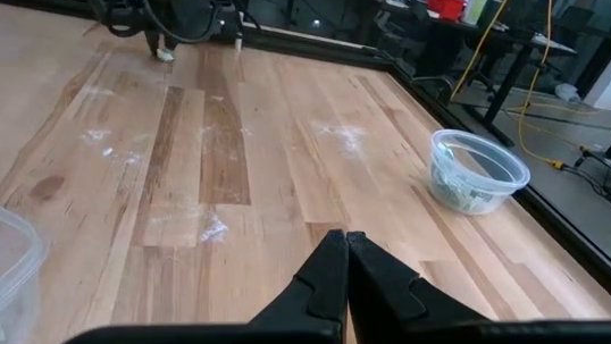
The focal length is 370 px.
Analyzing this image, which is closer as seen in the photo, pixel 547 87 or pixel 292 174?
pixel 292 174

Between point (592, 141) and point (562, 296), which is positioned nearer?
point (562, 296)

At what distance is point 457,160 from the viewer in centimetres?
43.5

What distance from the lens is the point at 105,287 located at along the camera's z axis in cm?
22.4

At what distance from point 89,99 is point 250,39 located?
355 millimetres

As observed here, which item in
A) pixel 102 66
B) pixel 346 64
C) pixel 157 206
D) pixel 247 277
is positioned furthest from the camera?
pixel 346 64

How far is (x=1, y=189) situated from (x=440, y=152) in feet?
1.231

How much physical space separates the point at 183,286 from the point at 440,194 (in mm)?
273

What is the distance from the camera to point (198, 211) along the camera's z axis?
29.9cm

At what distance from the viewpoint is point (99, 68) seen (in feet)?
1.545

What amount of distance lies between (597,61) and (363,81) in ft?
13.911

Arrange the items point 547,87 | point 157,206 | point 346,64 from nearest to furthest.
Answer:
point 157,206 < point 346,64 < point 547,87

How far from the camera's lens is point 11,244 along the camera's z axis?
0.235 meters

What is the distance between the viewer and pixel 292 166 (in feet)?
1.267

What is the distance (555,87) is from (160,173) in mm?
4574

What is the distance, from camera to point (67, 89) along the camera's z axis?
412 mm

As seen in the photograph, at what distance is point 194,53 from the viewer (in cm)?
59.4

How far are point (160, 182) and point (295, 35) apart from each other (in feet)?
1.793

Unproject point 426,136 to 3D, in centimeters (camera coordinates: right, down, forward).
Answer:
(17.7, -5.1, 53.4)

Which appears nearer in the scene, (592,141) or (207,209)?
(207,209)

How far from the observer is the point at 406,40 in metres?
2.565

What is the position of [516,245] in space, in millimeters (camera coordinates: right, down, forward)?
(210, 73, 357)

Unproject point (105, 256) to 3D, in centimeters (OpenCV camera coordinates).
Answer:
(-13.1, 5.5, 24.3)
